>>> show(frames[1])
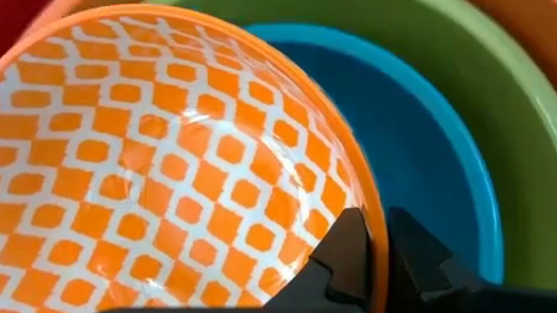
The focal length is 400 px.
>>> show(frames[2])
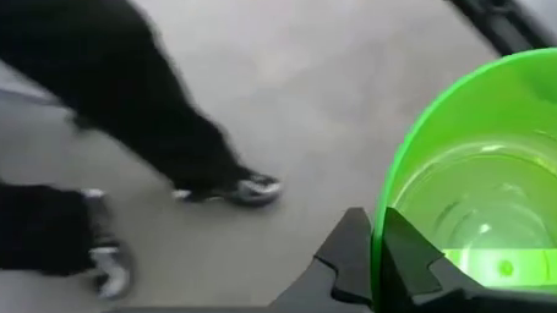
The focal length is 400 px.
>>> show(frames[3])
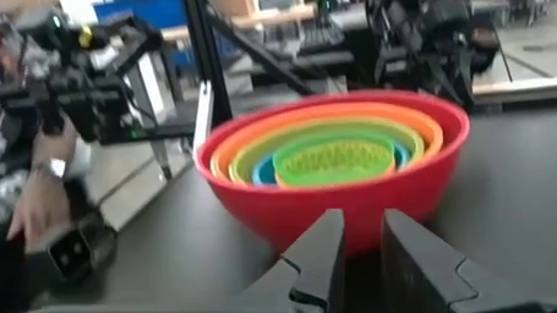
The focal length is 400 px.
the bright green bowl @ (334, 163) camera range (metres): 0.464
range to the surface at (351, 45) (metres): 1.799
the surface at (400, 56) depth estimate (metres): 0.542
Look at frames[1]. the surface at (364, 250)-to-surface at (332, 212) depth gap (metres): 0.053
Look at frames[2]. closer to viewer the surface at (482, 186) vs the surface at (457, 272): surface at (457, 272)
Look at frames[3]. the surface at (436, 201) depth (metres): 0.346
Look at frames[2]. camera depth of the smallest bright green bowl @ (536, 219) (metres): 0.136
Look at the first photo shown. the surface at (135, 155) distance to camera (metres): 0.155
